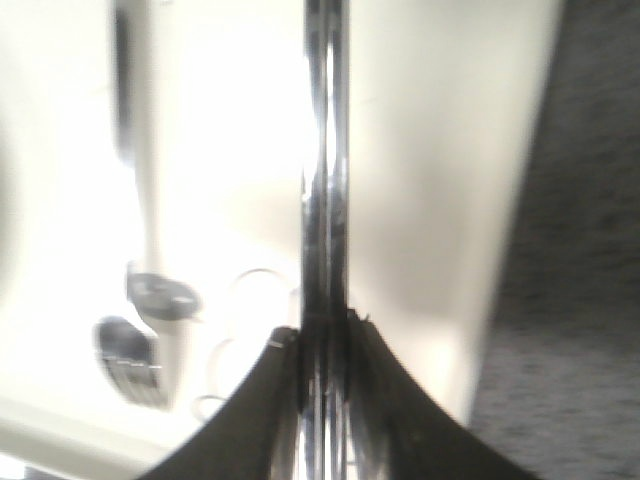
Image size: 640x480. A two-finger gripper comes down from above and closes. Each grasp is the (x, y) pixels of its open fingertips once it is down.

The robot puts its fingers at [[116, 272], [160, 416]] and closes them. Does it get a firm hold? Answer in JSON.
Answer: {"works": false, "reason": "slips"}

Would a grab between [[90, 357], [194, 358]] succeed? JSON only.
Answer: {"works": true}

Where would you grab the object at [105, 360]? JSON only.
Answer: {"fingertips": [[90, 350], [194, 360]]}

